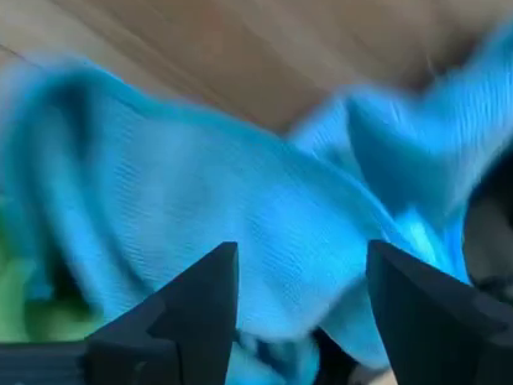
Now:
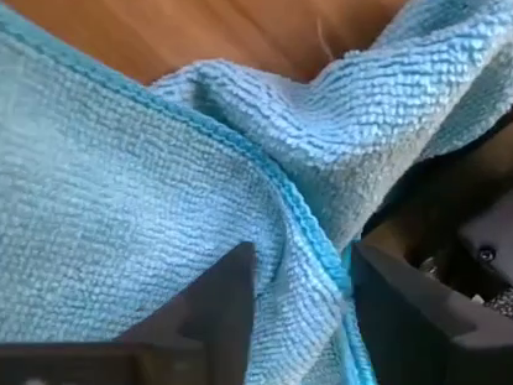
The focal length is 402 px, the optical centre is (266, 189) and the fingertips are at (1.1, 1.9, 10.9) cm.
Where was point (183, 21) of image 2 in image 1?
[324, 58]
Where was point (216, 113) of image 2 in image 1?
[361, 127]
